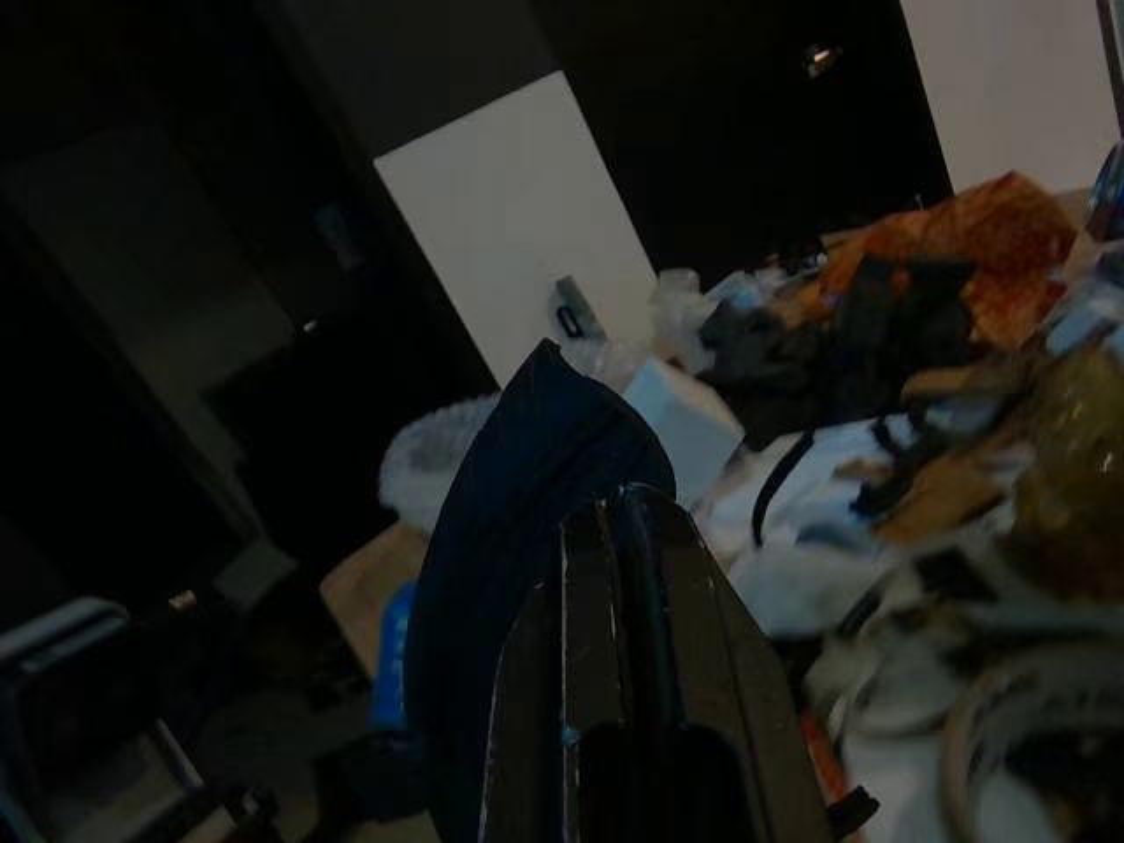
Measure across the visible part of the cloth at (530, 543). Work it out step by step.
True span ≈ 7.1 cm
Edge pixels: (418, 738), (616, 394)
Span in the image = √((616 - 418)² + (738 - 394)²) = 397 px
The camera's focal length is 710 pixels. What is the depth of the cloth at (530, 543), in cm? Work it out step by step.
Depth = focal length × true span / span in the image = 710 × 7.1 / 397 = 12.7 cm
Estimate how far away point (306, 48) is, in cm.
93.4
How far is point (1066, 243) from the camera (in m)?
0.533
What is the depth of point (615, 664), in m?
0.071
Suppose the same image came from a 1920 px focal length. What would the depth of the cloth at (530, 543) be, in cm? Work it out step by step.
Depth = focal length × true span / span in the image = 1920 × 7.1 / 397 = 34.3 cm
